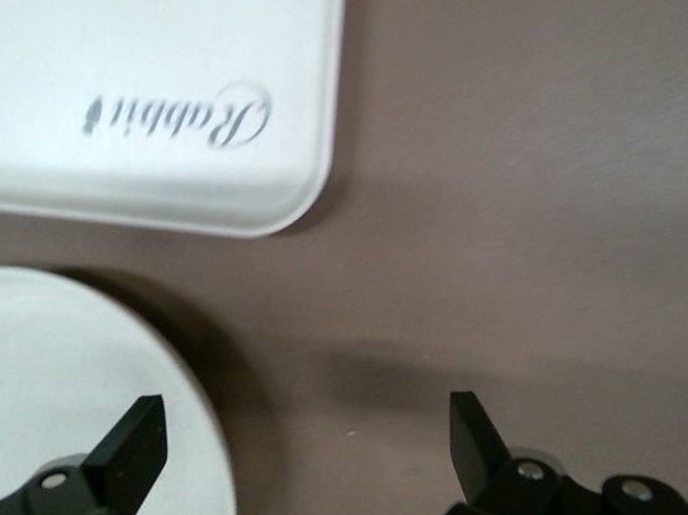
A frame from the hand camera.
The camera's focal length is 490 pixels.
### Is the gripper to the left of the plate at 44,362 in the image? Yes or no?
No.

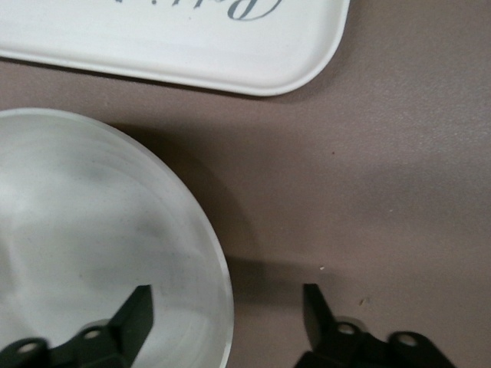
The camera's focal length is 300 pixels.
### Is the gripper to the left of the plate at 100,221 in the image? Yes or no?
No.

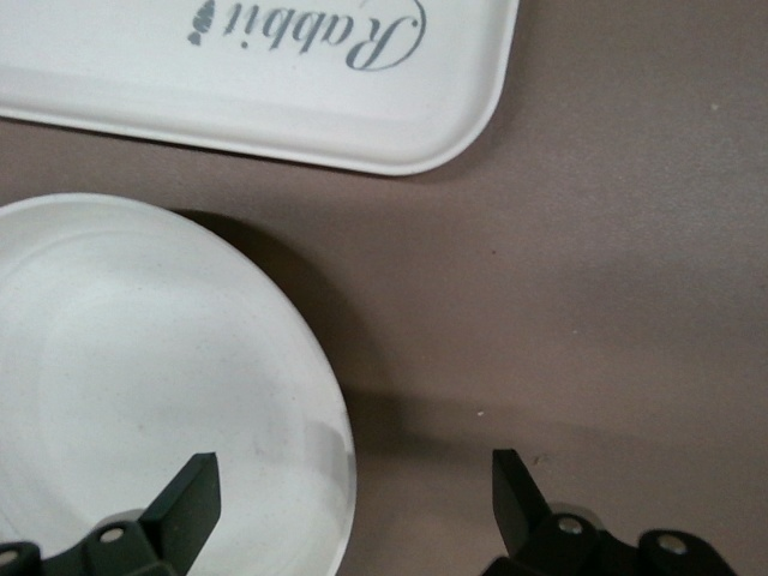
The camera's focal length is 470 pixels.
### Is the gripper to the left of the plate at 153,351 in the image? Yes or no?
No.

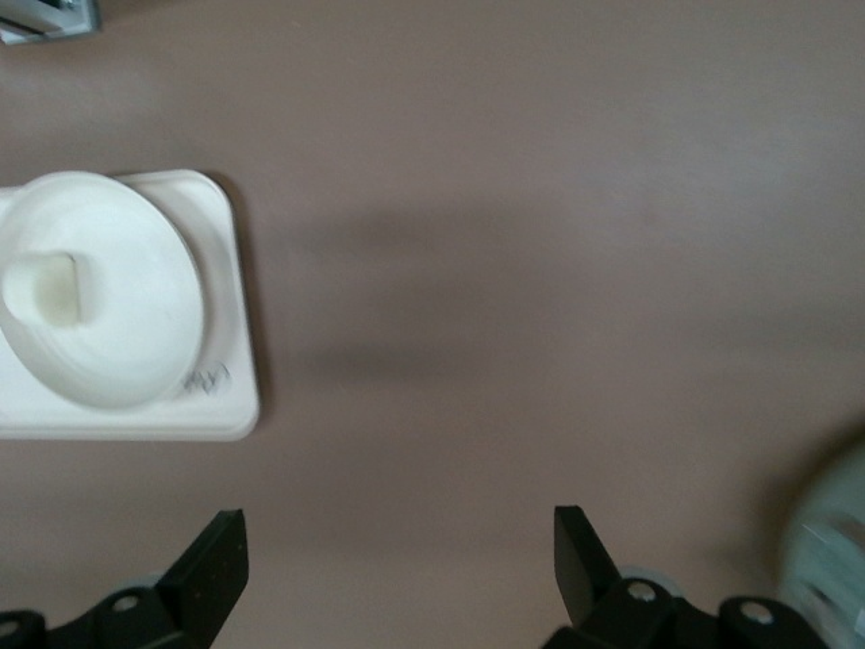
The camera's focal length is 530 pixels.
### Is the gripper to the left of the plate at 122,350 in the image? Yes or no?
No.

